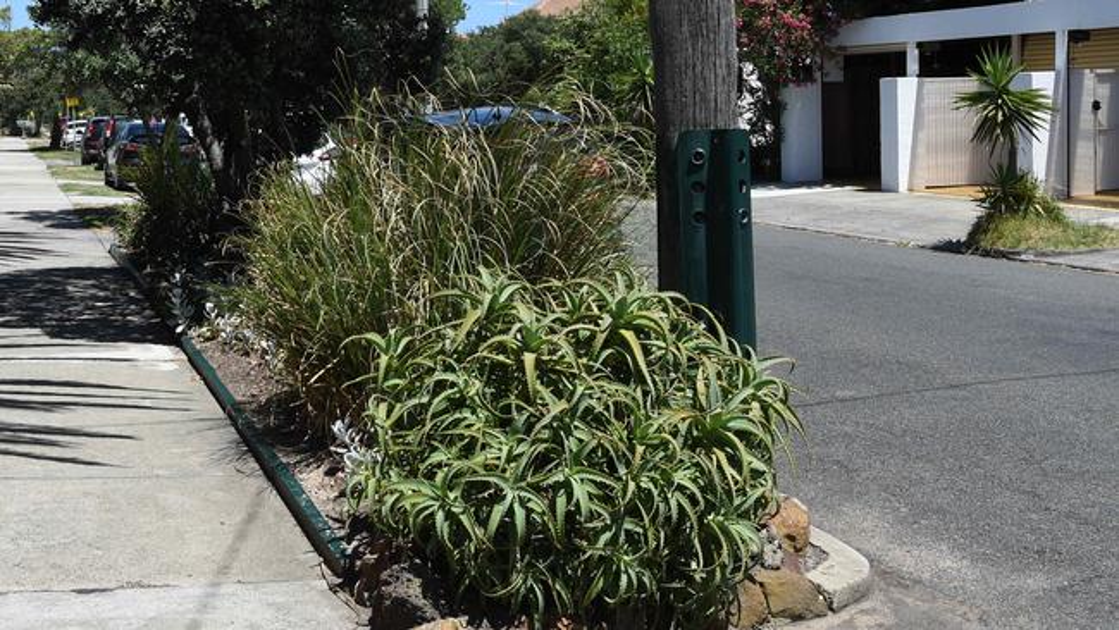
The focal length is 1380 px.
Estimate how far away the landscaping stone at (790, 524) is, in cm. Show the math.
Edge pixels: (793, 497), (793, 552)
Physical size ~ 22.9 cm
Size in the image = 552 - 497 = 55 px
Distance from the camera = focal length * physical size / size in the image = 1380 * 22.9 / 55 = 574.6 cm
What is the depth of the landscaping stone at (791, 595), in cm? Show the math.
Edge pixels: (754, 572), (828, 612)
Physical size ~ 32.8 cm
Size in the image = sqrt((828 - 754)**2 + (612 - 572)**2) = 84 px
Distance from the camera = focal length * physical size / size in the image = 1380 * 32.8 / 84 = 538.9 cm
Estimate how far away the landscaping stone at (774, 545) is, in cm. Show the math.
Edge pixels: (768, 526), (768, 568)
Physical size ~ 16.7 cm
Size in the image = 568 - 526 = 42 px
Distance from the camera = focal length * physical size / size in the image = 1380 * 16.7 / 42 = 548.7 cm
